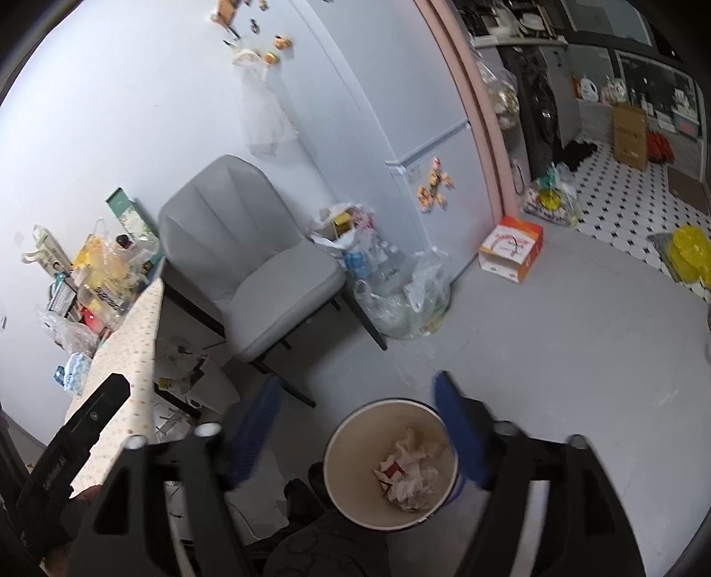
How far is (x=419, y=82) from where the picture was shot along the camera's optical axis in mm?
642

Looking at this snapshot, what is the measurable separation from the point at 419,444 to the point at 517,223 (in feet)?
3.281

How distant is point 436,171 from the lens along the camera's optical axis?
82.2cm

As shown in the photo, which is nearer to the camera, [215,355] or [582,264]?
[582,264]

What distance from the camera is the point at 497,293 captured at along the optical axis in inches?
38.76

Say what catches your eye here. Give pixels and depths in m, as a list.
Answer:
- chair (258, 266): 1.044 m
- box (511, 247): 0.961 m
- bags (400, 302): 0.960 m
- bin (356, 480): 0.484 m
- paper (411, 471): 0.542 m

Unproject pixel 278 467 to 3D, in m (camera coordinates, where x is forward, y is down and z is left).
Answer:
(0.904, 0.640, 0.302)

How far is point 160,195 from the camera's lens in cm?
84.2

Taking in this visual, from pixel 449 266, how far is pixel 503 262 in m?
0.306

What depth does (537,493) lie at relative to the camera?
478 millimetres

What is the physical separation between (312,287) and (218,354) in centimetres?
87.2

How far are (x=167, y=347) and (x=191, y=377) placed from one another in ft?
0.643

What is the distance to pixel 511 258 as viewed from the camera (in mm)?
929

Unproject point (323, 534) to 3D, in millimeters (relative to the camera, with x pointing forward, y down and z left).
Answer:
(296, 341, 48)

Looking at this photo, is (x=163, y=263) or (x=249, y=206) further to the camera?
(x=249, y=206)

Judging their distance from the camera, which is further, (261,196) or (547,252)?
(547,252)

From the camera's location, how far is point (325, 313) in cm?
134.5

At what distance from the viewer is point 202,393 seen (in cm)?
108.7
